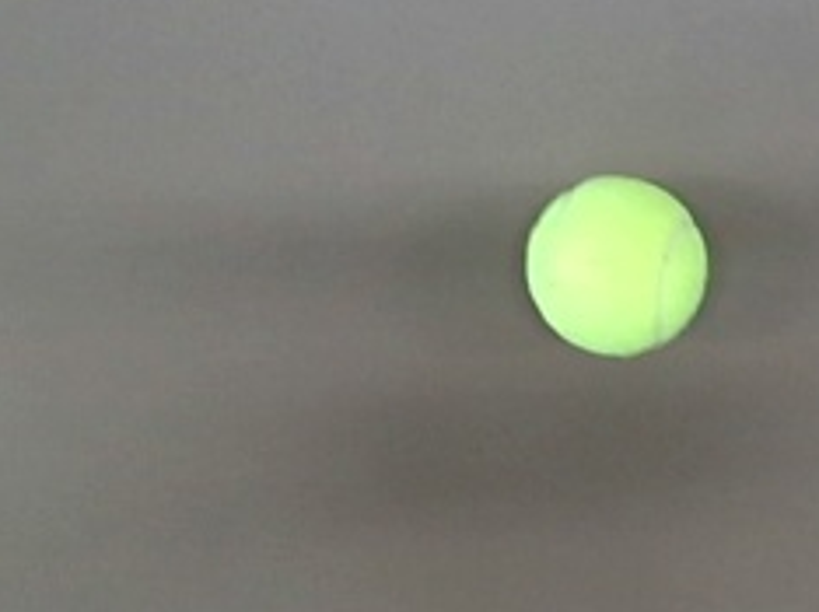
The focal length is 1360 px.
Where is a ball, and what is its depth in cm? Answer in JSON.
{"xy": [617, 264], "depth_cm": 48.0}
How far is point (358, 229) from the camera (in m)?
0.529
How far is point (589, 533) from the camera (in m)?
0.558
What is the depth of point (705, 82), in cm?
51.7
